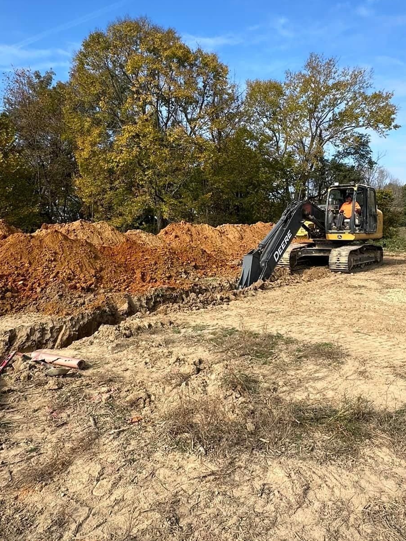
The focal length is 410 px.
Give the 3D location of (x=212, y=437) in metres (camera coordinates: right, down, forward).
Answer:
(0.10, 1.62, 4.09)

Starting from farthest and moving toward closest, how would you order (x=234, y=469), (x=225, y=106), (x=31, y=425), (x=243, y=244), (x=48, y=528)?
(x=225, y=106) → (x=243, y=244) → (x=31, y=425) → (x=234, y=469) → (x=48, y=528)

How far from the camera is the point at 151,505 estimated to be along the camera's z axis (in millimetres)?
3261

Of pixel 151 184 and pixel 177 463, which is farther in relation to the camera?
pixel 151 184

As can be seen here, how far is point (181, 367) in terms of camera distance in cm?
574

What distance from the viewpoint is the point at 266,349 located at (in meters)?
6.51

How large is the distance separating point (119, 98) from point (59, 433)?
63.9 ft

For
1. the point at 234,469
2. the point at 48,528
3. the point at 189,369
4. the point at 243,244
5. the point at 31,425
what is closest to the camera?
the point at 48,528

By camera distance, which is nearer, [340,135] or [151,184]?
[151,184]

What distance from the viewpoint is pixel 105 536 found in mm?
2967

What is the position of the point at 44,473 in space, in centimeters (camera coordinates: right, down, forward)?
(-136, 174, 367)

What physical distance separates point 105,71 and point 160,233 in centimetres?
963

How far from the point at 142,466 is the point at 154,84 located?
18.7 m

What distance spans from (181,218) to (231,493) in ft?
58.4

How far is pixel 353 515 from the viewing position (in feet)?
10.1

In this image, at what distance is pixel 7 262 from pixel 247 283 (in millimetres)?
5954

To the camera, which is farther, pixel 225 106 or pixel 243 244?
pixel 225 106

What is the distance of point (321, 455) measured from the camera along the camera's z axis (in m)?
3.81

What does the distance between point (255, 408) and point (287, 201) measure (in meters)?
22.2

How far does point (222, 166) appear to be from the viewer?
2171cm

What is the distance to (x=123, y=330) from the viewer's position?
7479mm

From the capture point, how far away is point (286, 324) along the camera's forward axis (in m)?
7.86

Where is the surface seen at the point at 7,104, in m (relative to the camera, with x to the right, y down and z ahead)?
(-12.46, -10.73, 26.04)
